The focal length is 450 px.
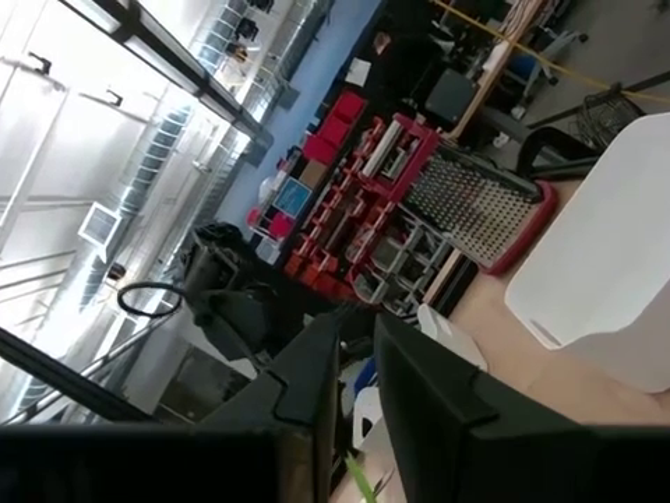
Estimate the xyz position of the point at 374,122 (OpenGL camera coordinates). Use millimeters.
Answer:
(198, 660, -2339)

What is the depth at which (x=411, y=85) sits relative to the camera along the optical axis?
2.331 metres

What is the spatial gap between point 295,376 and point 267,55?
15.425ft

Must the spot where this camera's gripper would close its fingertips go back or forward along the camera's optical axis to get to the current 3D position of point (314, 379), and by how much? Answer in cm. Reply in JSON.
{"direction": "back", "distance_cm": 3.8}

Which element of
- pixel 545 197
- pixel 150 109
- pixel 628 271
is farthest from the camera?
pixel 150 109

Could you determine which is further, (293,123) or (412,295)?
(293,123)

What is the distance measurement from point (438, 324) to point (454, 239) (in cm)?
14.8

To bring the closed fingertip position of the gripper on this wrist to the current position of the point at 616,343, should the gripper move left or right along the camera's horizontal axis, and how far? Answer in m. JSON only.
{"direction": "right", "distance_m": 0.186}

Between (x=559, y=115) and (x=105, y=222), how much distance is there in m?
3.687

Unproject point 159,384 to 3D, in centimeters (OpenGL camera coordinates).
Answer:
(-190.5, -144.6, -476.4)

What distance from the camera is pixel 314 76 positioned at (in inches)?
182.32

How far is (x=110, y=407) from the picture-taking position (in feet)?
2.603

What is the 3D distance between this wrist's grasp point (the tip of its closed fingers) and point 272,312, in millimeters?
365

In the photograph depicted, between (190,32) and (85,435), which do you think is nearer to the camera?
(85,435)

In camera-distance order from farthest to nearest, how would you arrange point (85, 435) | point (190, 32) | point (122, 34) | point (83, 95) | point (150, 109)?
point (150, 109), point (190, 32), point (83, 95), point (122, 34), point (85, 435)

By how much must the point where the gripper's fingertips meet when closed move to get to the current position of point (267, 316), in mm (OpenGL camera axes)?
(-69, -43, -318)

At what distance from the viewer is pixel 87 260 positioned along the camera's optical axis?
4001 millimetres

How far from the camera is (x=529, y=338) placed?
522 mm

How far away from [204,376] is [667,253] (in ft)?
16.180

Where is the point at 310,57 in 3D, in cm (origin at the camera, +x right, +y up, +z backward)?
(-26.0, 197.2, -461.6)

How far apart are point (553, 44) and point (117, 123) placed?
3657 mm

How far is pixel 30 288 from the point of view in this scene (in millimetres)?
3649

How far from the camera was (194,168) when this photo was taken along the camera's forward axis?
4.587 metres

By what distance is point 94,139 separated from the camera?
3461 mm

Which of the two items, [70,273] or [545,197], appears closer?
[545,197]

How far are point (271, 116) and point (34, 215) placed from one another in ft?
7.914

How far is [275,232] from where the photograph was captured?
2.437 metres
